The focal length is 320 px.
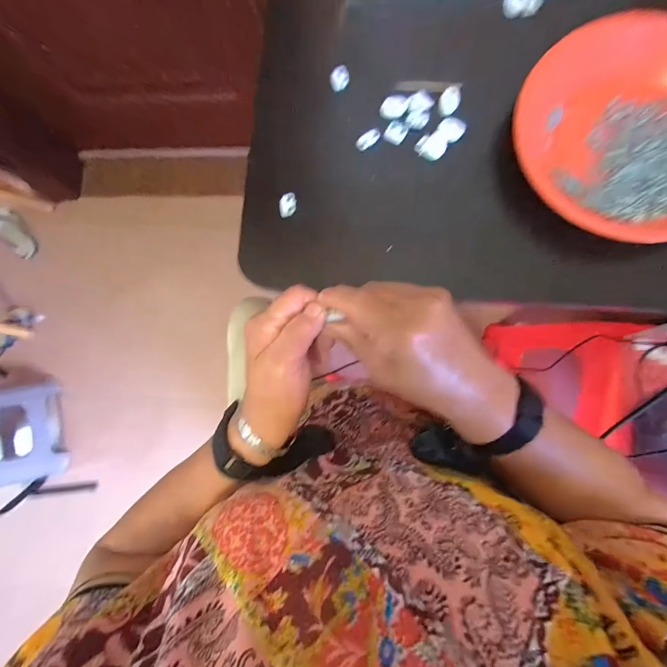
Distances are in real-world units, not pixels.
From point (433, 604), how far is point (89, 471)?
1.406 metres

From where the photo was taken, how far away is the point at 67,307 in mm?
1196

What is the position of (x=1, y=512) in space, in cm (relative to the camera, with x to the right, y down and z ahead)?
(-102.1, 55.1, 98.8)

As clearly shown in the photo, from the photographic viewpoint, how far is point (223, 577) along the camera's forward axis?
0.593 ft

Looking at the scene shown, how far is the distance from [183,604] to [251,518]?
0.169ft

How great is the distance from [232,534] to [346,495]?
0.076 metres

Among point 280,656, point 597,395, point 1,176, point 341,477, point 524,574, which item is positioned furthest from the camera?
point 1,176

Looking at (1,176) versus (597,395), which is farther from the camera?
(1,176)

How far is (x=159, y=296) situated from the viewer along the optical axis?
1280 millimetres

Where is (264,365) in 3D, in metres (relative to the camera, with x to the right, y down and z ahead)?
(-0.047, 0.022, 0.218)

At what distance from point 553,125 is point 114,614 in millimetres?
493

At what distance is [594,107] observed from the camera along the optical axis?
28.6 cm

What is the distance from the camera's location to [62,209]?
120.2 cm

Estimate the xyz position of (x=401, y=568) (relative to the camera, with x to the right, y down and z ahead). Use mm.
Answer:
(37, 129, 176)

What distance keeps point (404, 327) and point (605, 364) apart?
21.75 inches

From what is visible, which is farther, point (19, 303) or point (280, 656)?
point (19, 303)

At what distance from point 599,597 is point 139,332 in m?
1.439

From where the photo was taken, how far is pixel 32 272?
1.151m

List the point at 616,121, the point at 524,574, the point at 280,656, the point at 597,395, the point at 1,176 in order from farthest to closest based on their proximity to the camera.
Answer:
the point at 1,176 → the point at 597,395 → the point at 616,121 → the point at 524,574 → the point at 280,656

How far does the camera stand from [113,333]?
124.5 centimetres

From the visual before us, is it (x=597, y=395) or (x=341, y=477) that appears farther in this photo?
(x=597, y=395)

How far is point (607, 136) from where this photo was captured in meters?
0.284

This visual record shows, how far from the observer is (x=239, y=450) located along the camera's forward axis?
248 millimetres
